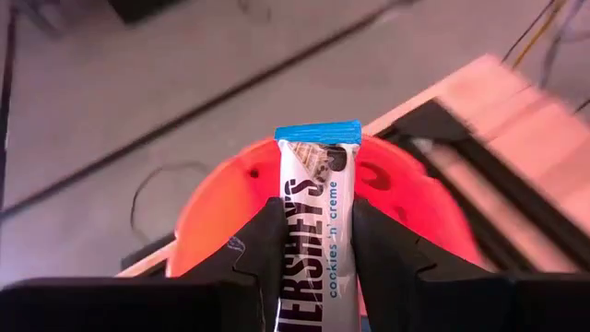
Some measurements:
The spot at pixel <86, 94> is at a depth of 1.9 metres.
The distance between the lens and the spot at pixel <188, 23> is 2.1 metres.
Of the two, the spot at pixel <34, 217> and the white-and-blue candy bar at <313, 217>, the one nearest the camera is the white-and-blue candy bar at <313, 217>.
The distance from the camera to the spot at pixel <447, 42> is 1.5 metres.
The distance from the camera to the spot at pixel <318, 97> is 1.5 metres.
